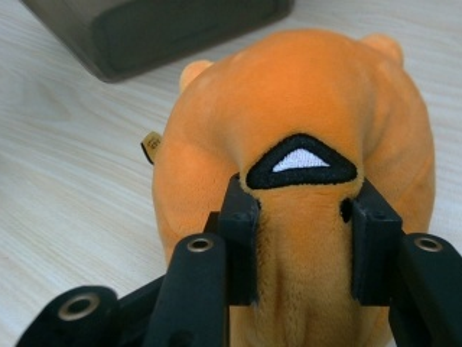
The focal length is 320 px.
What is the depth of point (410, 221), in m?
0.114
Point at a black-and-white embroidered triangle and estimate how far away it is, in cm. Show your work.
Position in the image: (301, 162)
Endpoints: (297, 135), (301, 184)
Size in pixels = sqrt((301 - 297)**2 + (184 - 135)**2) = 49 px
Real size ~ 1.3 cm
Depth = focal length * real size / size in pixels = 320 * 1.3 / 49 = 8.5 cm
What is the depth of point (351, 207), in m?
0.081
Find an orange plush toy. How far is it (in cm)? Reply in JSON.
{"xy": [299, 116], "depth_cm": 8.4}
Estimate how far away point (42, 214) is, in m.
0.218
